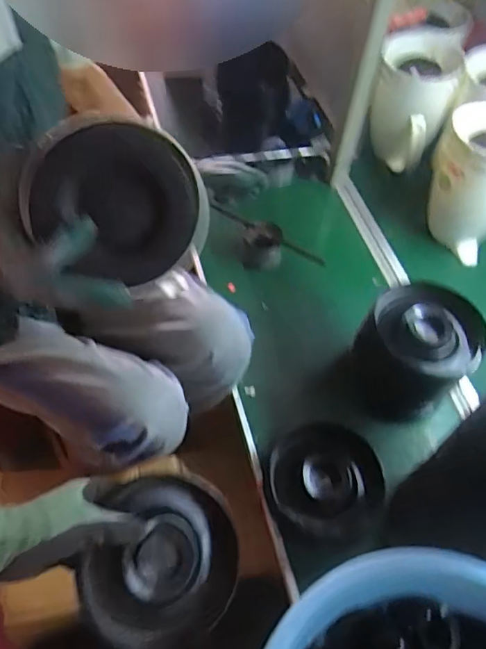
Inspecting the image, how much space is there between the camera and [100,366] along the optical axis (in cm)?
63.9

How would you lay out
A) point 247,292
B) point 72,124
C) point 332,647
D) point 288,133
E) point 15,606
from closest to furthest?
point 72,124
point 332,647
point 15,606
point 247,292
point 288,133

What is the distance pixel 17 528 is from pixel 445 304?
22.23 inches

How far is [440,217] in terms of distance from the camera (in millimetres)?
943

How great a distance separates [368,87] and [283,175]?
9.71 inches

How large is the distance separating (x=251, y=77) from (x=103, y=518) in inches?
34.53

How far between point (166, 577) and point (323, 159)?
0.86 metres

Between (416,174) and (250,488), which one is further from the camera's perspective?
(416,174)

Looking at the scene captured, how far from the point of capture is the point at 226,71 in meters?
1.00

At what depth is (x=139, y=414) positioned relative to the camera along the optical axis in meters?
0.61

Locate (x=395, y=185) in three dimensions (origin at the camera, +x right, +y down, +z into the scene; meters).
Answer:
(0.332, -0.301, 1.097)

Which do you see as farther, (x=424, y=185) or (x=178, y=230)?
(x=424, y=185)

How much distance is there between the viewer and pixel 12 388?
26.59 inches

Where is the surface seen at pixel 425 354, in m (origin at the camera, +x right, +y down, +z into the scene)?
(0.245, 0.039, 0.674)

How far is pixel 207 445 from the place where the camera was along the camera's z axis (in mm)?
802

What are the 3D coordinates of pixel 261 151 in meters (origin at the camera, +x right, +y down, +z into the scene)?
(0.037, -0.347, 1.013)

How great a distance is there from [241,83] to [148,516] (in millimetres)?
867

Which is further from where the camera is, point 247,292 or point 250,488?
point 247,292

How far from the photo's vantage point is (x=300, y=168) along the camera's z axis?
1058mm

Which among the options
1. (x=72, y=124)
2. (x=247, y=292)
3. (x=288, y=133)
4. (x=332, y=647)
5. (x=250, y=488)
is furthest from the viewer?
(x=288, y=133)

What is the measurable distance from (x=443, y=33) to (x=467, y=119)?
0.929 feet

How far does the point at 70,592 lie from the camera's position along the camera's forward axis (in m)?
0.64

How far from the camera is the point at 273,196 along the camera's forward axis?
1103mm
